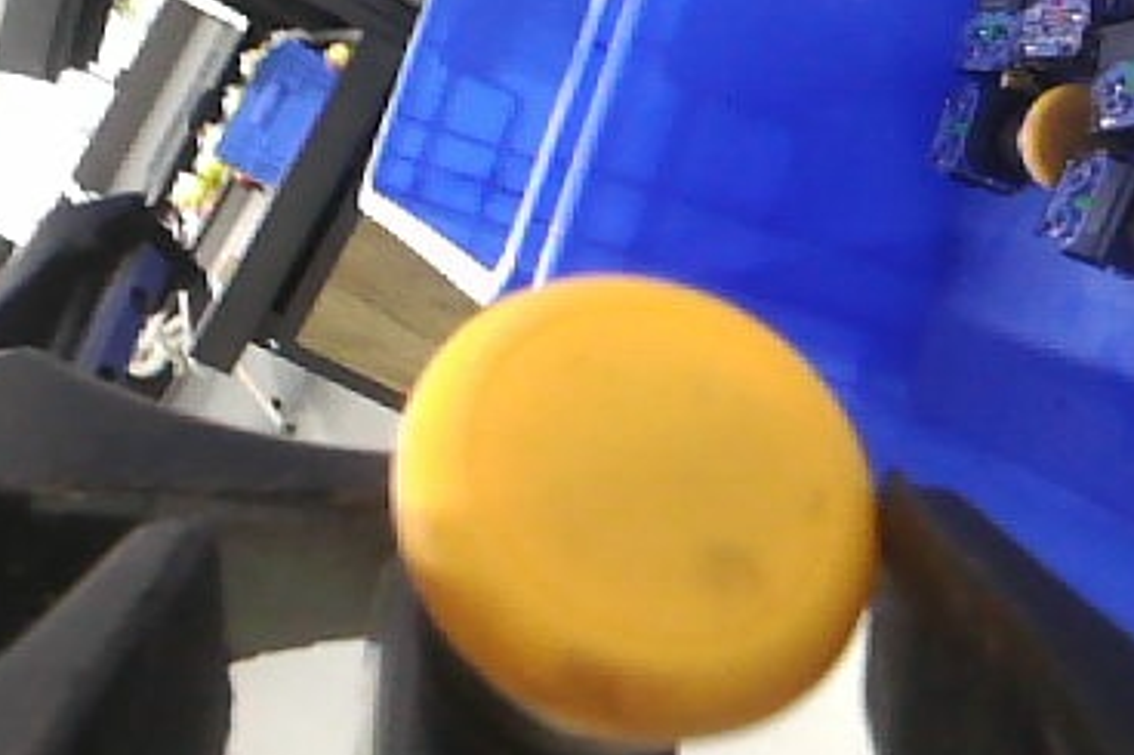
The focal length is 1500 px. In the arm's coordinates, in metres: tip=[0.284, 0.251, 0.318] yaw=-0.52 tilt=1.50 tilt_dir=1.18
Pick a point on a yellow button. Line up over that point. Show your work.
Yellow button: pixel (636, 522)
Spot straight below the gripper: (544, 615)
Gap right in the picture ≈ 0.013 m
Gap up in the picture ≈ -0.003 m
Picture right, in the arm's axes = (cos(yaw), sin(yaw)) = (cos(-0.52), sin(-0.52)) = (0.868, -0.497)
Picture up, in the arm's axes = (-sin(yaw), cos(yaw)) = (0.497, 0.868)
Move = gap right × picture right + gap up × picture up = 0.013 × (0.868, -0.497) + (-0.003) × (0.497, 0.868) = (0.010, -0.009) m
Goal = tip + move = (0.284, 0.251) + (0.010, -0.009) = (0.294, 0.242) m
Distance to move = √(0.010² + (-0.009)²) = 0.013 m
Lined up before the move (within 0.02 m)? 0.013 < 0.02, so yes
